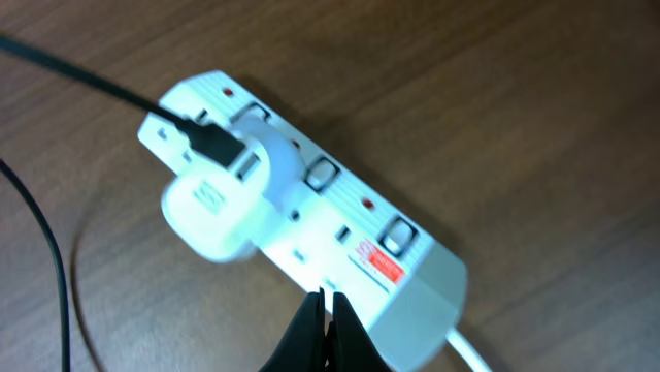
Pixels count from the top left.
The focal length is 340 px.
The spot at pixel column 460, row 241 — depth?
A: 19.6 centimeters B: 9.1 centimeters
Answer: A
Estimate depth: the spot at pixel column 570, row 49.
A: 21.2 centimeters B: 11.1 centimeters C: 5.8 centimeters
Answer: A
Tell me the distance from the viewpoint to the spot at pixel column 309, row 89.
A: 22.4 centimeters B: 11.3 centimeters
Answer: A
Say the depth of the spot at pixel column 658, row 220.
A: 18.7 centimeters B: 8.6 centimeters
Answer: A
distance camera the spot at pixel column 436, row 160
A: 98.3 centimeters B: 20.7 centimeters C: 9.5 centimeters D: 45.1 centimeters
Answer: B
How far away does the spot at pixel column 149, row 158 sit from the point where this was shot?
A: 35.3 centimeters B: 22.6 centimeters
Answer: B
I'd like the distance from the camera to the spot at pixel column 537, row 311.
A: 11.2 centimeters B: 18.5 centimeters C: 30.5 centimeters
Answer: B
